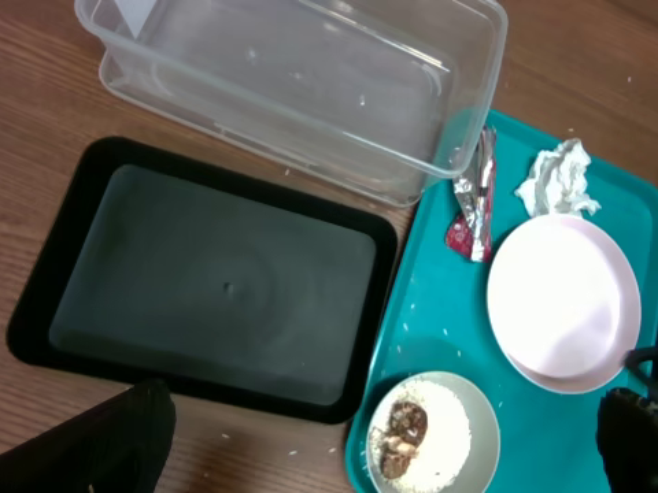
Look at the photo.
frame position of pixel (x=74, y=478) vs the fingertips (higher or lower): lower
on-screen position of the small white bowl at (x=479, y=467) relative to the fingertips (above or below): below
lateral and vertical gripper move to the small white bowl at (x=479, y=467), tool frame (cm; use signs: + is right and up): [8.2, -27.8]
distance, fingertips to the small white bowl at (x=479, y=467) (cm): 35.1
